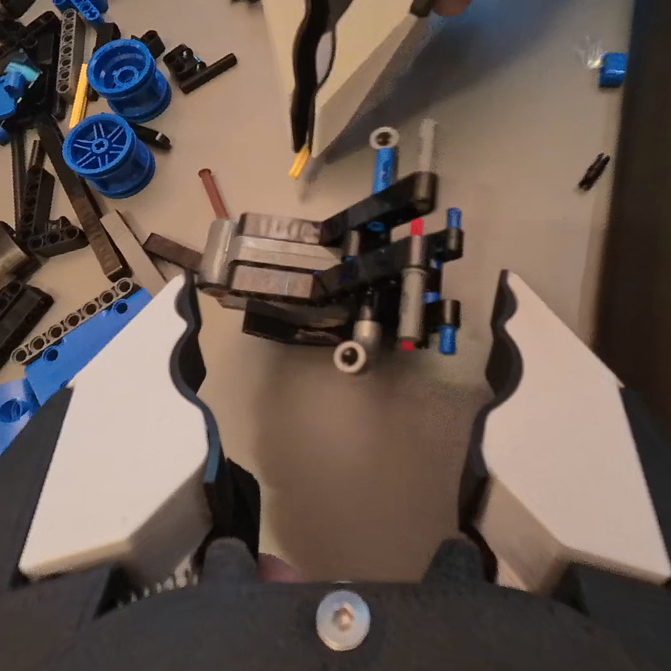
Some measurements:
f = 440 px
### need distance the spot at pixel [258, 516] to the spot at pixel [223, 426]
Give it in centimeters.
Around 3.5 centimeters.

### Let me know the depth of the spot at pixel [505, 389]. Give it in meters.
Around 0.095 meters.

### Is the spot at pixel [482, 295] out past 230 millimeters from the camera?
No.

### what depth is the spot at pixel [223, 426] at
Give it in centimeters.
Around 16.8 centimeters.

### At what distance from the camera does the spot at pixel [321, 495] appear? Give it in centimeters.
Around 15.7 centimeters.

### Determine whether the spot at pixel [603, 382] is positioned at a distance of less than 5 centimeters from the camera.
No.

